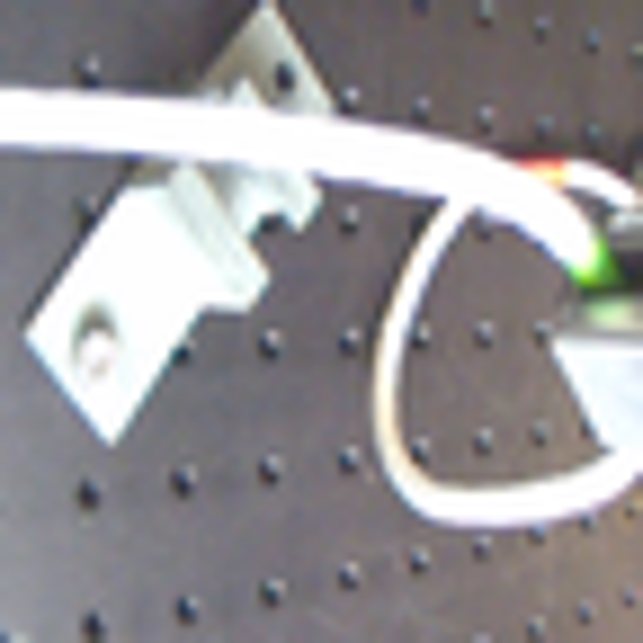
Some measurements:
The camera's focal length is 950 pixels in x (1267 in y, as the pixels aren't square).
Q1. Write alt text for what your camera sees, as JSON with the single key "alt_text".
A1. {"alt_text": "Blurry close-up of white cables and a pale metal bracket against a dark panel with rows of small holes"}

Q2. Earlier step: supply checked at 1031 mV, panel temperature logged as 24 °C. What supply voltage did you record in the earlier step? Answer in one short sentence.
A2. The supply was recorded at 1031 mV.

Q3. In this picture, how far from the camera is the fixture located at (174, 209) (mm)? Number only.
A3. 211

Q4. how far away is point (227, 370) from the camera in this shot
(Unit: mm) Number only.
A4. 243

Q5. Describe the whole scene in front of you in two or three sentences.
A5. A thick white cable runs across a dark panel dotted with rows of small holes, passing in front of a pale, angled metal bracket. A thinner white cable curves in a loop on the right, near a bit of green and a pale piece at the edge. The picture is blurry and the white parts are overexposed.

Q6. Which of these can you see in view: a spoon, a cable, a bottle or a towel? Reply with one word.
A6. Cable

